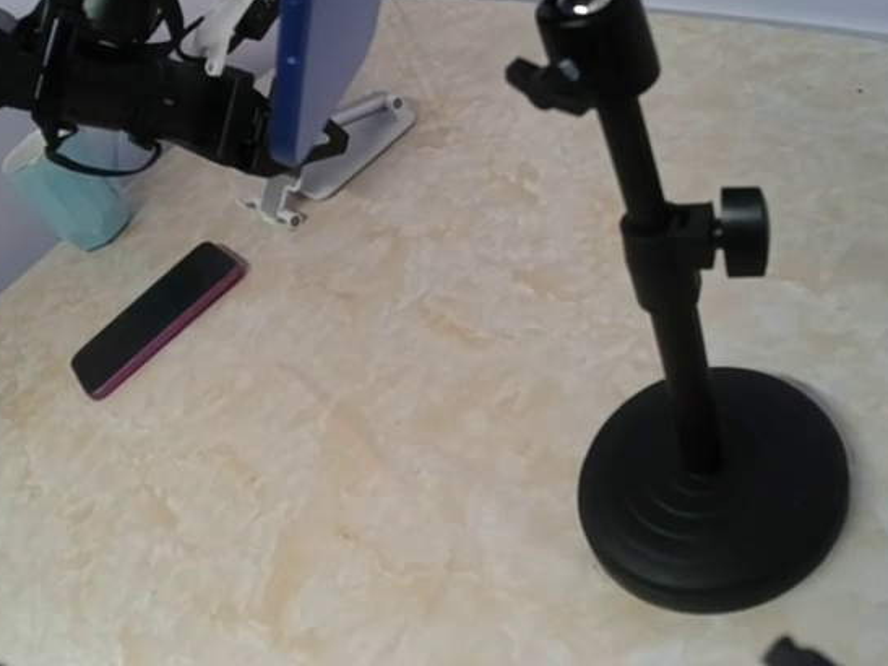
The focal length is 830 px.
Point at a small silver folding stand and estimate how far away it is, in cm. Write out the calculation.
Pixel: (379, 117)
Opposite edges: (264, 216), (400, 98)
Size in pixels = sqrt((400 - 264)**2 + (216 - 98)**2) = 180 px
Physical size ~ 14.6 cm
Distance = focal length * physical size / size in pixels = 830 * 14.6 / 180 = 67.3 cm
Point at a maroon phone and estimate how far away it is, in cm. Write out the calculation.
Pixel: (208, 272)
Opposite edges: (81, 384), (231, 252)
Size in pixels = sqrt((231 - 81)**2 + (384 - 252)**2) = 200 px
Physical size ~ 15.0 cm
Distance = focal length * physical size / size in pixels = 830 * 15.0 / 200 = 62.2 cm
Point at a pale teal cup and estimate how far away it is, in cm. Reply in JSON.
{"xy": [86, 211], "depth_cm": 72.9}
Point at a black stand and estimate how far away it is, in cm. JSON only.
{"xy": [713, 483], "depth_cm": 31.0}
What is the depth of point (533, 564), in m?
0.342
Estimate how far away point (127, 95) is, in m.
0.510
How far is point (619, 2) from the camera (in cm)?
19.3
